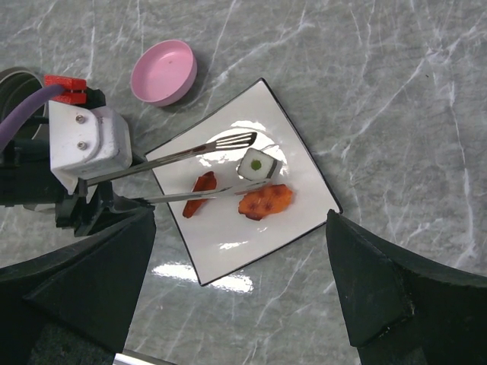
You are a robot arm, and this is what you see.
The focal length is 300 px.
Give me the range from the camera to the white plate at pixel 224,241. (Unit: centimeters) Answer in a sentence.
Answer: The white plate at pixel 224,241 has a depth from the camera of 41.2 cm.
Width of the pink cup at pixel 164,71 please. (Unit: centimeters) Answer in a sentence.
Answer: To fit around the pink cup at pixel 164,71, the fingers should spread 11.1 cm.
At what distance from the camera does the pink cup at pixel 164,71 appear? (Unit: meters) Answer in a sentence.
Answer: Measured from the camera, the pink cup at pixel 164,71 is 0.485 m away.
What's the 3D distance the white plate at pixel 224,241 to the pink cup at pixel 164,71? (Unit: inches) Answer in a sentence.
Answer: The estimated distance from the pink cup at pixel 164,71 to the white plate at pixel 224,241 is 11.4 in.
